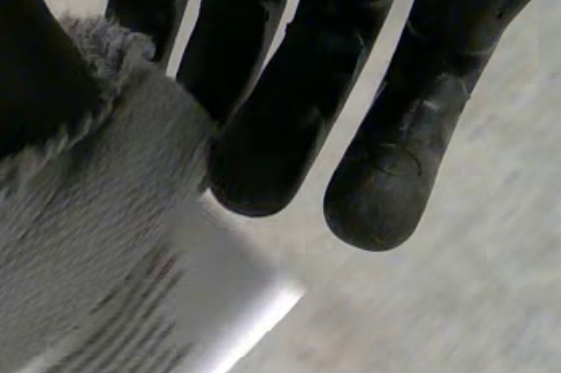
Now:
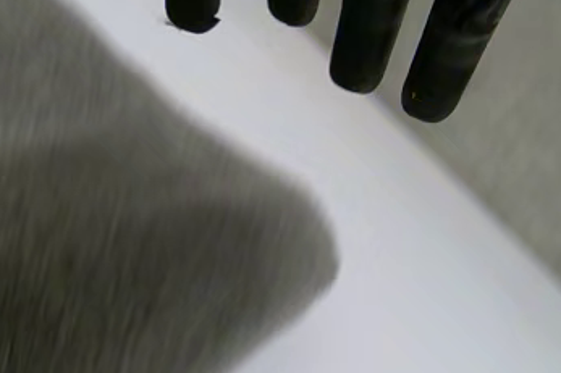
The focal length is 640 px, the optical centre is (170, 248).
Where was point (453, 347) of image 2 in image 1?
out of view
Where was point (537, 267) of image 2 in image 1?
out of view
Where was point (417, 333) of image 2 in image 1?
out of view
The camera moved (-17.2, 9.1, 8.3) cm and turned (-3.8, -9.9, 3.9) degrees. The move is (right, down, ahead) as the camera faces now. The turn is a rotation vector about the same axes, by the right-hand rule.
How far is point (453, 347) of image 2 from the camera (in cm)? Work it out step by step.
In image 1: out of view, so can't triangulate
Estimated depth ≈ 36.6 cm
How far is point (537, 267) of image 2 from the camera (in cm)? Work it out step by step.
In image 1: out of view, so can't triangulate
Estimated depth ≈ 60.5 cm
